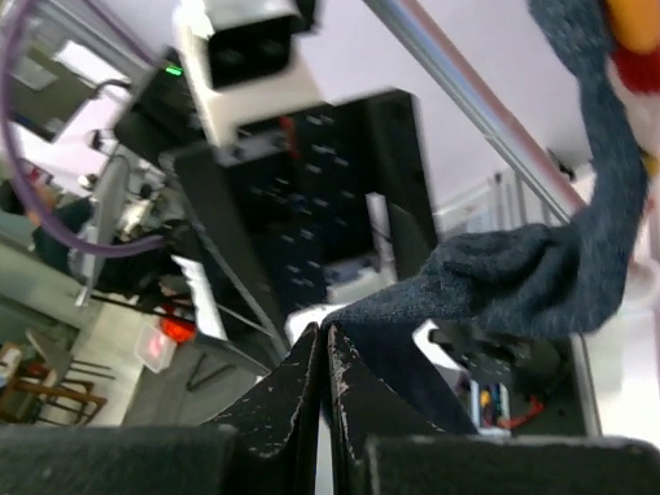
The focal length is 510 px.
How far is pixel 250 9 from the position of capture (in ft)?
0.660

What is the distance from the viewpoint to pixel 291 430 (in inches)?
2.89

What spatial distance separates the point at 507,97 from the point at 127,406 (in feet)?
12.566

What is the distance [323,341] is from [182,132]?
0.206m

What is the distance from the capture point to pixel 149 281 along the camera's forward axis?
272.2 centimetres

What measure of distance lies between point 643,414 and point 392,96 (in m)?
0.339

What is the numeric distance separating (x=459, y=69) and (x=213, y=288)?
0.196 m

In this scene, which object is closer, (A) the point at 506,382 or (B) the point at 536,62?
(A) the point at 506,382

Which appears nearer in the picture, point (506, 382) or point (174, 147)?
point (174, 147)

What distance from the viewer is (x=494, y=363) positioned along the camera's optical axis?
0.419m

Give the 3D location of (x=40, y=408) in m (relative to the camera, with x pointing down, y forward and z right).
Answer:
(1.260, 3.923, -2.255)

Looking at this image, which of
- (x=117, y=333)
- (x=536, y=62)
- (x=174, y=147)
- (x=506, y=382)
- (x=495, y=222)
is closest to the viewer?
(x=174, y=147)

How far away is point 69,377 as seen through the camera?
159.72 inches

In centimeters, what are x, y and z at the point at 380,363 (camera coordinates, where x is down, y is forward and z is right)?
(3.3, 14.4, 1.4)

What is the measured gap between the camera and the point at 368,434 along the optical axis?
0.072m

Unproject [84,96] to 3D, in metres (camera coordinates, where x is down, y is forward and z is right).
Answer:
(-0.203, 0.688, -0.329)

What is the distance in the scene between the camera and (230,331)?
0.245 metres

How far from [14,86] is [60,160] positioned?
3021 mm

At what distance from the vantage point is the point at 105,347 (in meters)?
4.179

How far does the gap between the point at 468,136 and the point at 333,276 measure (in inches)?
18.66

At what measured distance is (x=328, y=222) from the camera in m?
0.253

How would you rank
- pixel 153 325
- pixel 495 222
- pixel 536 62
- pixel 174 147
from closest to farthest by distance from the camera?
pixel 174 147 → pixel 536 62 → pixel 495 222 → pixel 153 325

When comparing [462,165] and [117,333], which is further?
[117,333]
